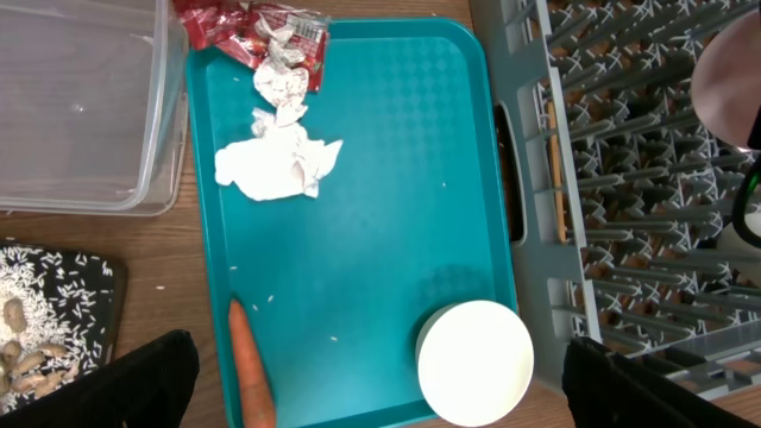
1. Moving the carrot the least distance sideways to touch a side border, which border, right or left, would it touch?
left
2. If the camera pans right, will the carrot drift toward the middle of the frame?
no
